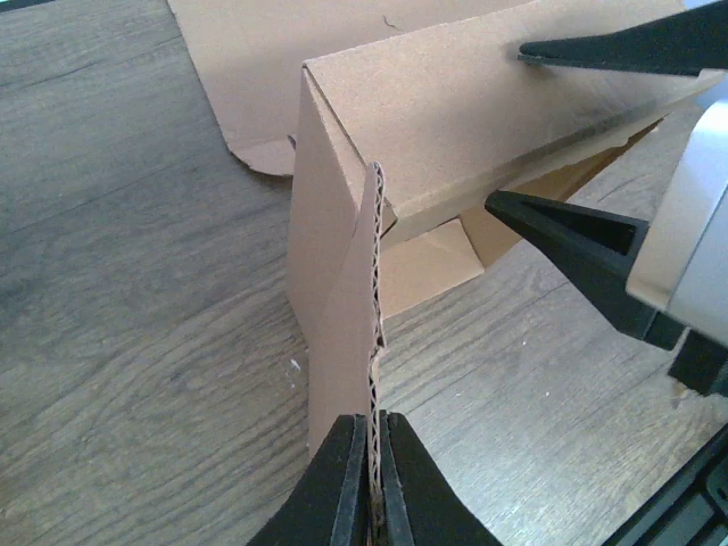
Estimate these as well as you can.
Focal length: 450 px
Q1. Say whether pixel column 488, row 385 sits closer to the lens than pixel column 347, row 138 does. Answer yes or no.
A1. No.

Q2. Say whether pixel column 711, row 241 sits closer to the lens than pixel column 112, row 255 does. Answer yes or no.
A2. Yes.

Q3. Say whether pixel column 638, row 233 sits closer to the lens than pixel column 323, row 456 does. Answer yes or no.
A3. No.

Q4. Depth of pixel column 490, row 389 from the viewer?
A4. 39.6 cm.

Q5. Determine the distance from pixel column 347, row 138 to pixel column 490, row 389.
A5. 31.1 cm.

